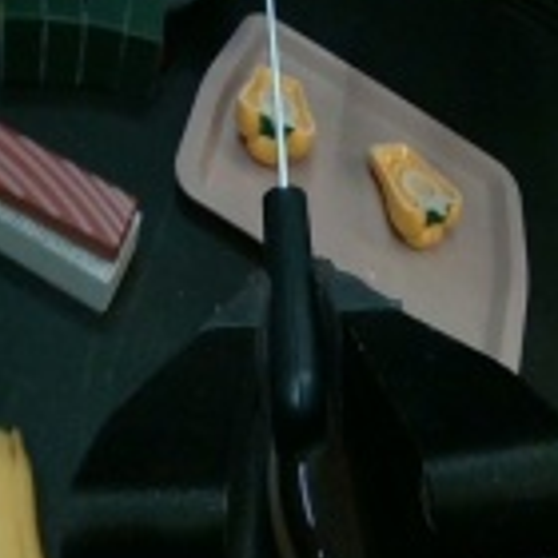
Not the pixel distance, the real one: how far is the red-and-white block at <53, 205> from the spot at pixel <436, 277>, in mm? Roughly 232 mm in a straight line.
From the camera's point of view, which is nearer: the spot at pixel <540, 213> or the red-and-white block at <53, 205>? The red-and-white block at <53, 205> is the nearer one.
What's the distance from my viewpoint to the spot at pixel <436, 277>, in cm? 39.8 cm.
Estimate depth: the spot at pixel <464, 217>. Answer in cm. Estimated at 43.3 cm.
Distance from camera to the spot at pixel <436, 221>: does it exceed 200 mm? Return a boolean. true
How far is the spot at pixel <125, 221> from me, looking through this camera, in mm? Around 297 mm.
